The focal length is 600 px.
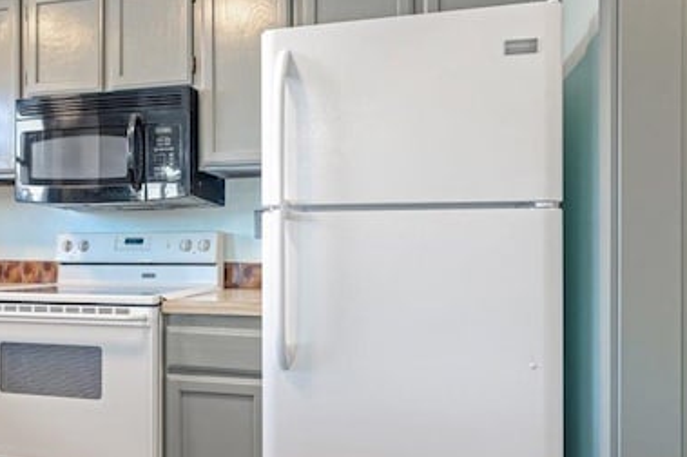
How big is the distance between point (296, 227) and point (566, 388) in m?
0.90

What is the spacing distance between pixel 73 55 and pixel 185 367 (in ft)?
4.23

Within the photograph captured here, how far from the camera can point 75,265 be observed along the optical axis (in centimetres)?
241

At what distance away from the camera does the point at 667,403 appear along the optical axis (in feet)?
4.16

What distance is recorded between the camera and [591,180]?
1509 millimetres

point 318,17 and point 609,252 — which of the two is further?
point 318,17

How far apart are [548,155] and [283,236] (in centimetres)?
64

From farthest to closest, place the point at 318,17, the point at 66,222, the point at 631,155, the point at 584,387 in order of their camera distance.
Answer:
the point at 66,222, the point at 318,17, the point at 584,387, the point at 631,155

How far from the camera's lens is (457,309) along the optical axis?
1.47 meters

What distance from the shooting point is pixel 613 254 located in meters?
1.31

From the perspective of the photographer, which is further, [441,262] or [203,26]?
[203,26]

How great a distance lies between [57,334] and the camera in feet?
5.81

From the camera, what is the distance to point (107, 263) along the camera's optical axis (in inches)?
94.2

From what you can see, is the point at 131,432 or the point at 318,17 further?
the point at 318,17

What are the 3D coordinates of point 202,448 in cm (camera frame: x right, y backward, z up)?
(-43, -174, -66)

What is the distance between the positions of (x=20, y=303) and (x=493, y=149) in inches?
57.6

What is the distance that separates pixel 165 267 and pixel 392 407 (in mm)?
1246

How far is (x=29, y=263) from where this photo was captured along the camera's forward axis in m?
2.51

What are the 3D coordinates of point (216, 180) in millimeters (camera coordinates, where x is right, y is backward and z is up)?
(-497, -2324, 184)

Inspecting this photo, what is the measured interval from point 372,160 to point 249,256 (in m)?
1.01

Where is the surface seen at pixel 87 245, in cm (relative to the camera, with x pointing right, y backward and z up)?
(-106, -240, -7)

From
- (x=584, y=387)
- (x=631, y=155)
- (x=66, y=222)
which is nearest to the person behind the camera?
(x=631, y=155)

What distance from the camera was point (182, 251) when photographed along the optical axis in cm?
235
